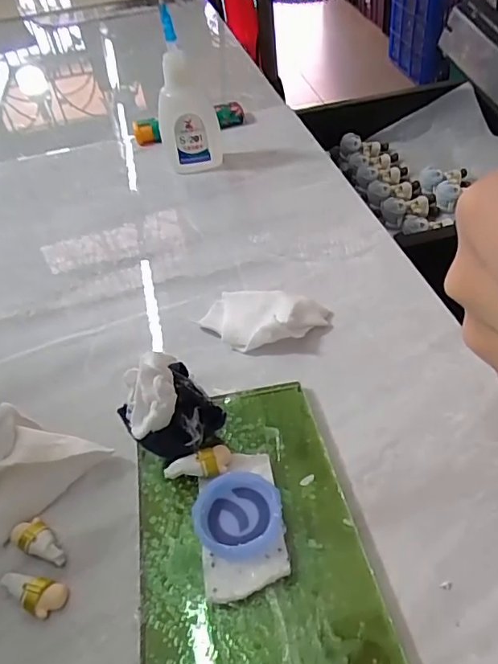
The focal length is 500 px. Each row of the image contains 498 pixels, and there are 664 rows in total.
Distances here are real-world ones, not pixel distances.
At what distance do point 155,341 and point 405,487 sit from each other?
122mm

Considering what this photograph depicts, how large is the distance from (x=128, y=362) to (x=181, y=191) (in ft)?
0.46

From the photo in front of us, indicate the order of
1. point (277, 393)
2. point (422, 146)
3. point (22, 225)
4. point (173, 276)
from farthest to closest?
1. point (422, 146)
2. point (22, 225)
3. point (173, 276)
4. point (277, 393)

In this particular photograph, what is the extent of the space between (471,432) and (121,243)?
20.2 centimetres

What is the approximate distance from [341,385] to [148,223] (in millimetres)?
159

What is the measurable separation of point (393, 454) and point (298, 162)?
0.22 meters

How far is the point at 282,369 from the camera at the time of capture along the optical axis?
0.20m

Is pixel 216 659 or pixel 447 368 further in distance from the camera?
pixel 447 368

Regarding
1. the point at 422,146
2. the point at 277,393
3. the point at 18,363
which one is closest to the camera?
the point at 277,393

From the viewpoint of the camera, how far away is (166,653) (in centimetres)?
13.4

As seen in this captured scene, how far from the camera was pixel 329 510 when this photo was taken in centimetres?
15.5

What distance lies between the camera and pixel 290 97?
209.6cm

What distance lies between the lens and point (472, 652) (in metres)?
0.13

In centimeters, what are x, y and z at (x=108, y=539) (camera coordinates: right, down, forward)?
(-4.5, 6.8, 16.4)

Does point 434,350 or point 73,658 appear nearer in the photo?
point 73,658

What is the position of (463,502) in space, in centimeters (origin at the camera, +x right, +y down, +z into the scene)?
(6.9, 5.5, 15.5)

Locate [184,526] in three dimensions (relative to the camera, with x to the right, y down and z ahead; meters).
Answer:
(-0.020, 0.062, 0.158)

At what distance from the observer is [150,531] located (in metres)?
0.16

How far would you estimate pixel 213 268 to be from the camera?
258mm

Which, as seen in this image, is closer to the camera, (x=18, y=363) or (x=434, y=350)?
(x=434, y=350)

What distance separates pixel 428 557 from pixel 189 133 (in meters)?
0.27

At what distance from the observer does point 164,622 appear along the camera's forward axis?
0.14 m

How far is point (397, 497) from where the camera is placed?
0.16 m
